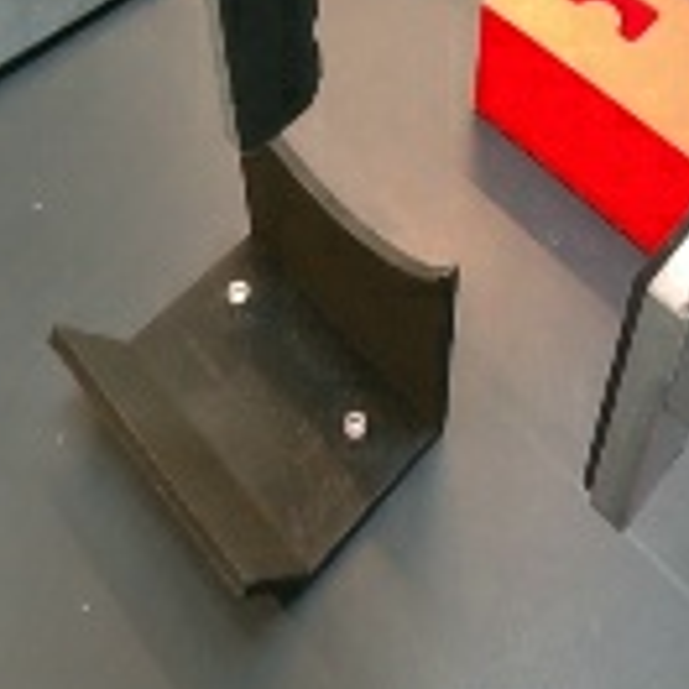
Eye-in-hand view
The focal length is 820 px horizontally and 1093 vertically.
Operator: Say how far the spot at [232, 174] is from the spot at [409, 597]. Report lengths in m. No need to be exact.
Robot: 0.20
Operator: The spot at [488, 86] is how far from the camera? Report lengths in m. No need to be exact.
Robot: 0.42
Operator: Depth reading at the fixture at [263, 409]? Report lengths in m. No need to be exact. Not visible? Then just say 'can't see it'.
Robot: 0.34
